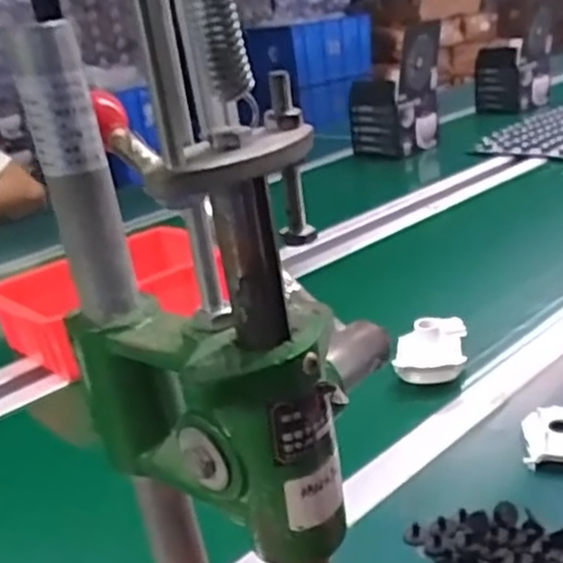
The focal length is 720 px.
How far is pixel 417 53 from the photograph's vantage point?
1.59 metres

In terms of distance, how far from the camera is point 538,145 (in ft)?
5.10

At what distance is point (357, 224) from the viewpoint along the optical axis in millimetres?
1202

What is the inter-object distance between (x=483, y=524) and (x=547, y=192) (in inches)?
39.92

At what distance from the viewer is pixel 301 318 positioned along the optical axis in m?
0.29

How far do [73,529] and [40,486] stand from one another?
0.07 meters

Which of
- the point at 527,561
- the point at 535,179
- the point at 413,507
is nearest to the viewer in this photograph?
the point at 527,561

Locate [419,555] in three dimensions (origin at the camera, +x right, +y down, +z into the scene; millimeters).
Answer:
(102, 201, 510)

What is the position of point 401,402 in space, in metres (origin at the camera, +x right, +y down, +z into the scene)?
(0.123, 0.124, 0.721)

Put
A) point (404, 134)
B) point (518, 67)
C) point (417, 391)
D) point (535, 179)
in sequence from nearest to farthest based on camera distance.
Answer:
point (417, 391), point (535, 179), point (404, 134), point (518, 67)

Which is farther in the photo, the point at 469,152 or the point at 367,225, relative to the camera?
the point at 469,152

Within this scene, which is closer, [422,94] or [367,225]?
[367,225]

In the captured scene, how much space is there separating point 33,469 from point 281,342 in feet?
1.96

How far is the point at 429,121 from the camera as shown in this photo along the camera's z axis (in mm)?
1731

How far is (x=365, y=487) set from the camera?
2.062ft

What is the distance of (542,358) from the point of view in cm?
77.3

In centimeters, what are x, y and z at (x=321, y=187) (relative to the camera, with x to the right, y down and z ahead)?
(9.2, -21.5, 166.3)

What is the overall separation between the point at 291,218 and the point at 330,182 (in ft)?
4.59

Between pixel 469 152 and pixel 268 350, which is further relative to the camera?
pixel 469 152

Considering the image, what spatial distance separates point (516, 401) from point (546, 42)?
1.51 m

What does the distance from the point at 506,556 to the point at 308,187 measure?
1.23 metres

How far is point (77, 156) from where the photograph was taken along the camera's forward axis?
0.31 m

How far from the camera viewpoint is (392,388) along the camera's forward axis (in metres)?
0.73
